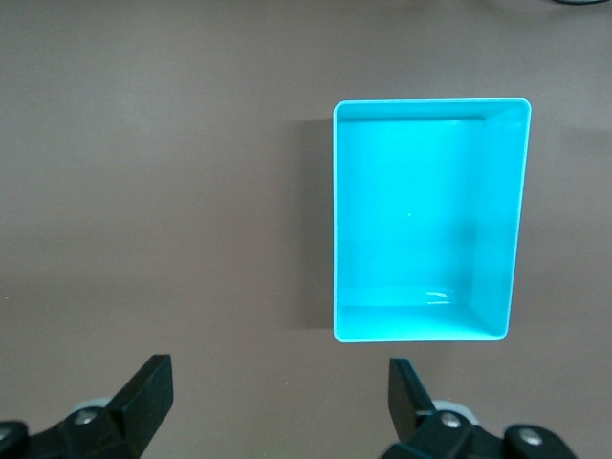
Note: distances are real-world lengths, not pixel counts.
- measured distance pixel (541, 185) to pixel (93, 75): 686 mm
- real distance pixel (163, 252) to pixel (220, 344): 178 mm
- depth at pixel (163, 252): 587 mm
- direct distance pixel (51, 80)–pixel (46, 443): 601 mm
- camera-to-pixel (93, 75) distance: 535 mm
